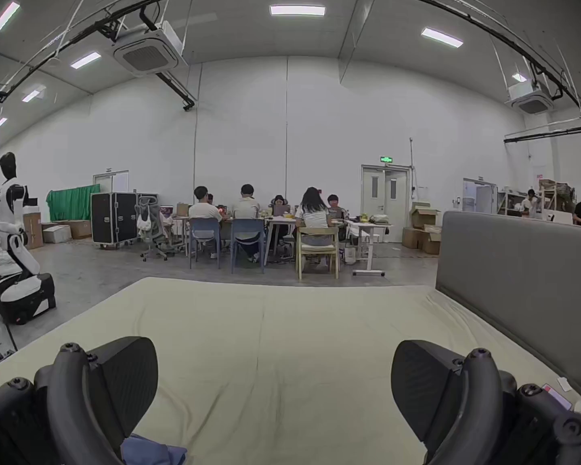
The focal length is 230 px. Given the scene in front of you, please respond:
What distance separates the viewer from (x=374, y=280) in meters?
3.070

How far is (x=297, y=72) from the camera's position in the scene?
5.595m

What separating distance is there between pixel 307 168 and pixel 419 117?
3.928 meters

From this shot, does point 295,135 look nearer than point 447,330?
No

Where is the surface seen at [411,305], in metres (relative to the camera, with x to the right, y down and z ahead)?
(0.656, 0.391, 1.097)

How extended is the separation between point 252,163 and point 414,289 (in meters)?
5.429

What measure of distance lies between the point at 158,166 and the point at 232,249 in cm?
457.8

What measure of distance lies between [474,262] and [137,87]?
904.1 centimetres

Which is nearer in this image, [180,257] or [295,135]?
[180,257]

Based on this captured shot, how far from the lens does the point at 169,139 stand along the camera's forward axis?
5.790 meters

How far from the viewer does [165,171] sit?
5.912 metres

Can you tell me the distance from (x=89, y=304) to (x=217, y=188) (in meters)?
4.739

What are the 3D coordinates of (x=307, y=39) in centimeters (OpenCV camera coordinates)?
(54.2, -514.4, 471.3)

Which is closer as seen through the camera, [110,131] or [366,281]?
[366,281]

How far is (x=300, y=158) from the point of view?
5.934 meters

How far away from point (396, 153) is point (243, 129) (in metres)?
4.372

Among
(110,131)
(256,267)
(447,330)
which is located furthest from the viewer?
(110,131)

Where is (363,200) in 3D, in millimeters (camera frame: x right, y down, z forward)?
(2038, -901, 6202)

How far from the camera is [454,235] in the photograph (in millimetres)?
1169

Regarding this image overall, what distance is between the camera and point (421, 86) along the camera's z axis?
5.611 m

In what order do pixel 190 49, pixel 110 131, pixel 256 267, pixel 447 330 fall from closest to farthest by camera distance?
1. pixel 447 330
2. pixel 256 267
3. pixel 190 49
4. pixel 110 131

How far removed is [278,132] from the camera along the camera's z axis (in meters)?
5.830

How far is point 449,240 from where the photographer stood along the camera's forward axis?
1224 millimetres
